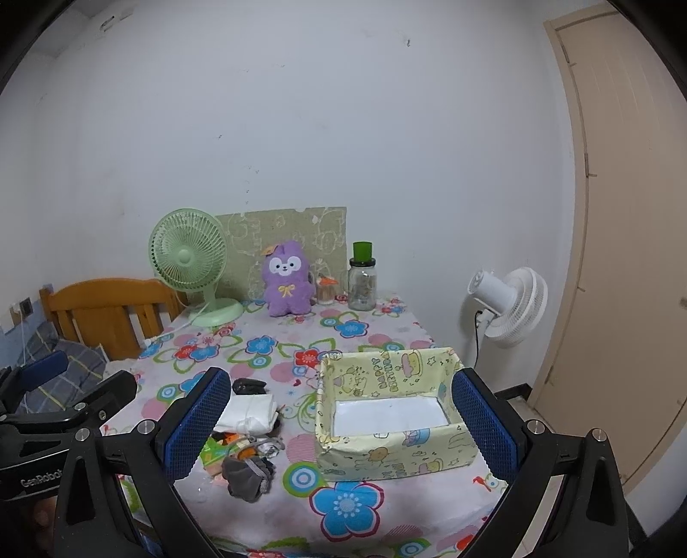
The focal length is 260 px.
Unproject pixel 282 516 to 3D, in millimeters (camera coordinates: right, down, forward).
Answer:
(-67, 252, 215)

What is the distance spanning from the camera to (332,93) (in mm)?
640

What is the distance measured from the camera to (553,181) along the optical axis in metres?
0.79

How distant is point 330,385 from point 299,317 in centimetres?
37.0

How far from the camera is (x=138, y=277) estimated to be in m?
0.75

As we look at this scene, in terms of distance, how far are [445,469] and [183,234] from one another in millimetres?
681

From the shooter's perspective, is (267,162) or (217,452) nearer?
(217,452)

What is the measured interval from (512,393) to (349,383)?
4.349 ft

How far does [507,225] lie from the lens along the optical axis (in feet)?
2.77

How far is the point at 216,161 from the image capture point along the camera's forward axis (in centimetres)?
67.5

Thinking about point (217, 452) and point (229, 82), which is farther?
point (229, 82)

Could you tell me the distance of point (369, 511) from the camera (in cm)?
22.3

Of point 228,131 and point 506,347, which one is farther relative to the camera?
point 506,347

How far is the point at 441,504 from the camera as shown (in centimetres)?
21.7

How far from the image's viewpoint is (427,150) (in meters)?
0.73

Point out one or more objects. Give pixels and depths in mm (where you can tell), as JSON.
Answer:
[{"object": "door", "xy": [627, 257]}, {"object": "white fan", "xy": [509, 304], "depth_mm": 726}, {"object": "yellow box", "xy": [386, 454], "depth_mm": 230}]

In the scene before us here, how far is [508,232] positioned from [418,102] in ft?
1.91

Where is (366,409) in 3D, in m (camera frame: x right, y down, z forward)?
(0.037, 0.174, 0.372)
